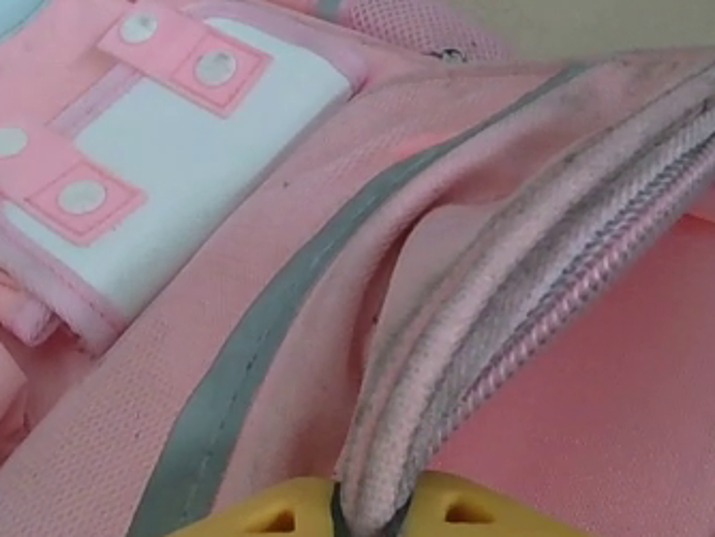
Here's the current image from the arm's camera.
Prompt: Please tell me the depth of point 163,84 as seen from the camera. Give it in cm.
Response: Approximately 25.6 centimetres

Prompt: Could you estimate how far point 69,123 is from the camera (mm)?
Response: Approximately 250 millimetres

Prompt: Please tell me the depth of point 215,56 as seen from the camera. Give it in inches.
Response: Approximately 10.2 inches

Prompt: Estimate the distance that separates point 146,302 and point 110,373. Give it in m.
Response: Approximately 0.027 metres

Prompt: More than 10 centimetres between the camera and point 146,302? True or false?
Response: True

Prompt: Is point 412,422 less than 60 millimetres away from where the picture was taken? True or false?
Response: False

